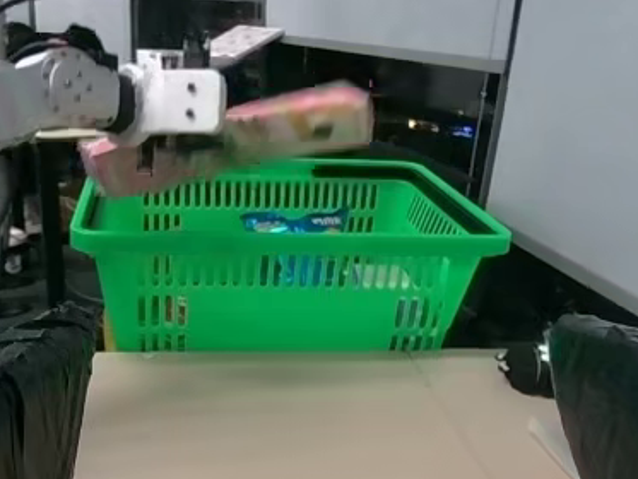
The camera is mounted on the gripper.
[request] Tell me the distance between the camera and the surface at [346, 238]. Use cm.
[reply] As far as I can tell, the surface at [346, 238] is 61.2 centimetres from the camera.
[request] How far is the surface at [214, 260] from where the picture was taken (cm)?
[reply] The surface at [214, 260] lies at roughly 60.3 centimetres from the camera.
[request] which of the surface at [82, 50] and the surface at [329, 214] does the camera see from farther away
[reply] Between the surface at [329, 214] and the surface at [82, 50], the one that lies farther from the camera is the surface at [329, 214].
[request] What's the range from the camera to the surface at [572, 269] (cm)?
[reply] Relative to the camera, the surface at [572, 269] sits at a depth of 110.8 centimetres.
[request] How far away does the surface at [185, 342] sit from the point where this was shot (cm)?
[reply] The estimated depth of the surface at [185, 342] from the camera is 63.5 centimetres.
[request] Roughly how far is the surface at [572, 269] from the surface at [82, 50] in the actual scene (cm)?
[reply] Between the surface at [572, 269] and the surface at [82, 50], the distance is 87.4 centimetres.
